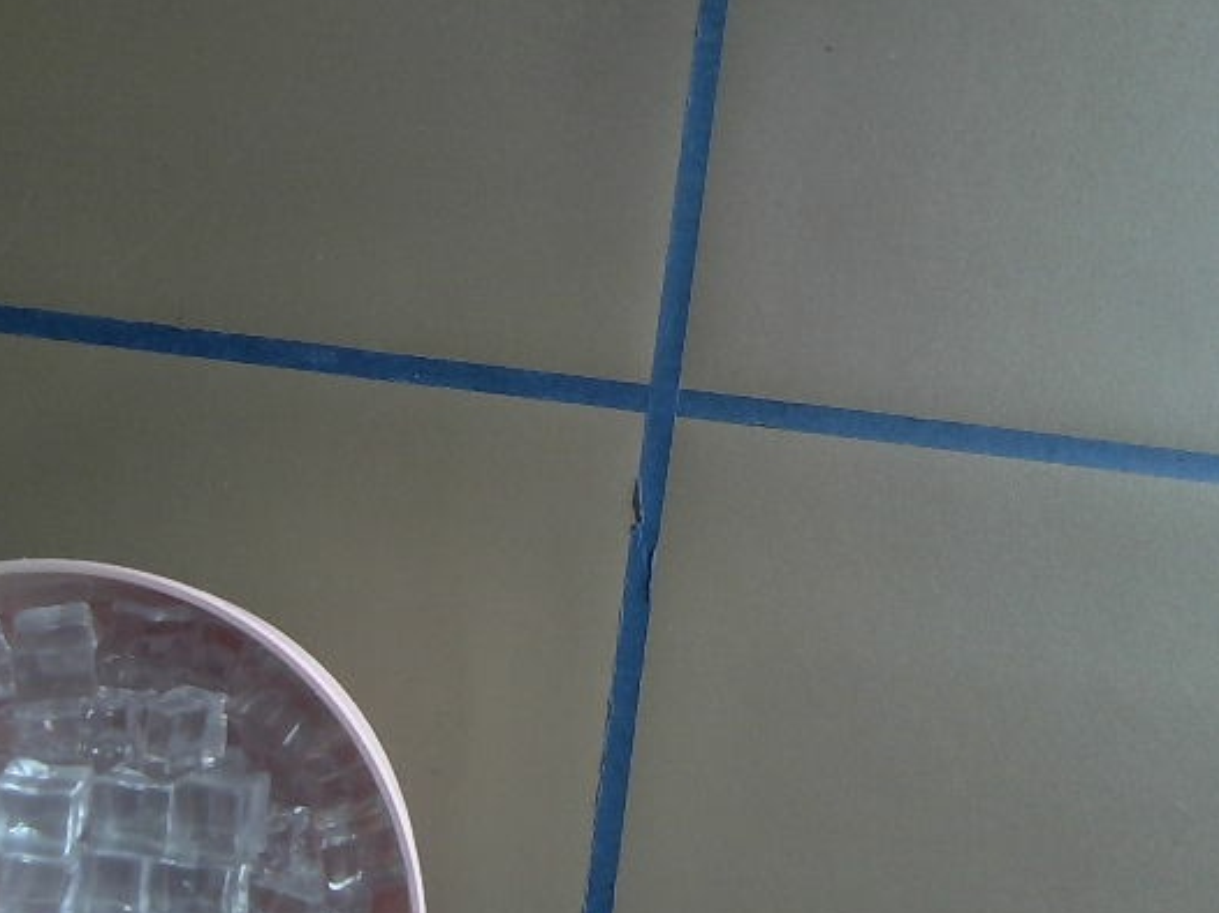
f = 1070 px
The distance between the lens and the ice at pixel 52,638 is 32.6 centimetres.
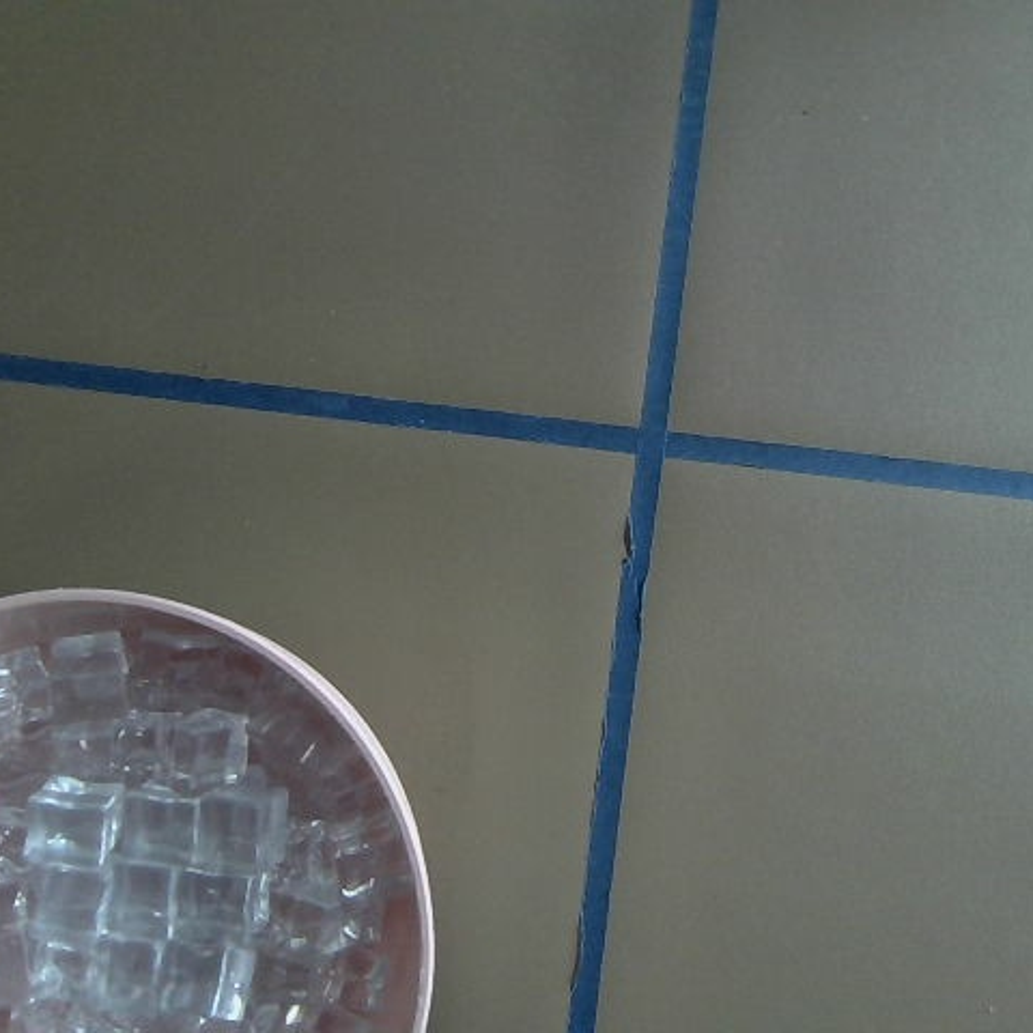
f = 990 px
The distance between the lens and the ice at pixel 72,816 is 31.7 centimetres.
